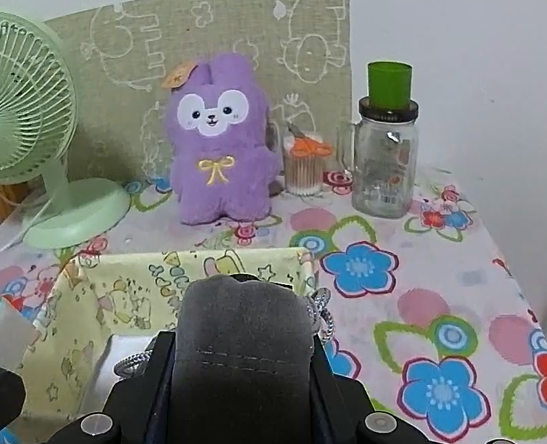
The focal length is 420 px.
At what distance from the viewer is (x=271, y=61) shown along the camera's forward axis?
1.814 feet

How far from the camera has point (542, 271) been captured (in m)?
0.732

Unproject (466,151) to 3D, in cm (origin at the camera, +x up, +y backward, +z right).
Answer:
(11.3, -61.1, 30.9)

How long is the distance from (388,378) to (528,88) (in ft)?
1.681

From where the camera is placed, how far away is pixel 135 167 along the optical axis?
644 mm

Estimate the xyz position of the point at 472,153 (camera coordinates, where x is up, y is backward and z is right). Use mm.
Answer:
(111, -612, 321)

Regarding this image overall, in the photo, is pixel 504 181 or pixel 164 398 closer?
pixel 164 398

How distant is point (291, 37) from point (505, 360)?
468mm

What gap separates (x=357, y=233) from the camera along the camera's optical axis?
491 millimetres

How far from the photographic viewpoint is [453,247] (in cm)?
45.8

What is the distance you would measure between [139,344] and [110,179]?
39.2 centimetres

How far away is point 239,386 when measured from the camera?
0.088m

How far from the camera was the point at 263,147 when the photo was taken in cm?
52.2

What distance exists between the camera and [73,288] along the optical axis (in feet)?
0.993

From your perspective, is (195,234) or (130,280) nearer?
(130,280)

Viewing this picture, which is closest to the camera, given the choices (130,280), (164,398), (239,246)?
(164,398)

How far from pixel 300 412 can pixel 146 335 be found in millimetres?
294
